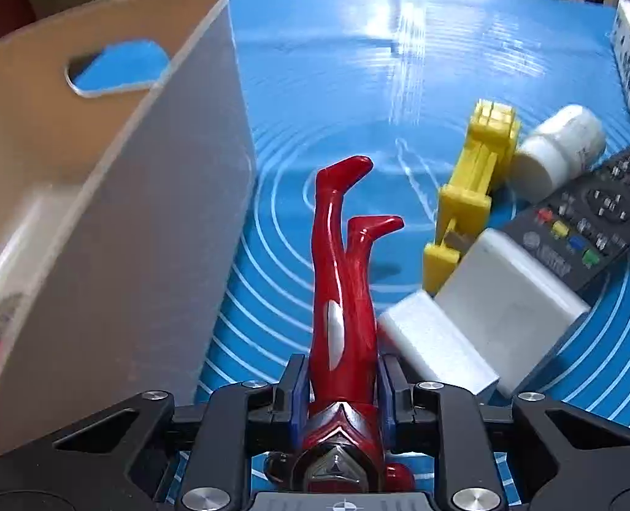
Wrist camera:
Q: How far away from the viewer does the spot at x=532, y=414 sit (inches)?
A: 3.0 inches.
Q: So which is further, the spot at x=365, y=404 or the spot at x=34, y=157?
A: The spot at x=34, y=157.
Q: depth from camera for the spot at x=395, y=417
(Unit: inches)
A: 3.6 inches.
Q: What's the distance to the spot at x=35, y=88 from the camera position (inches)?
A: 10.1 inches.
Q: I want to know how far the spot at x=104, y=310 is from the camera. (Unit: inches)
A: 4.6 inches.
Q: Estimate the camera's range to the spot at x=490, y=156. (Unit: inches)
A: 8.5 inches.
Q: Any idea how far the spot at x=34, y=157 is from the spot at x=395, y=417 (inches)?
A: 12.3 inches.
